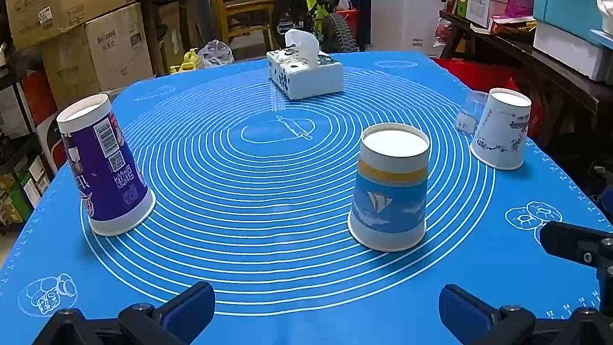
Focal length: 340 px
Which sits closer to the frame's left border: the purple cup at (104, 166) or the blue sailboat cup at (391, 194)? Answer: The purple cup
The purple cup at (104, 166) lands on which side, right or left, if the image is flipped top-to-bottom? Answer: Left
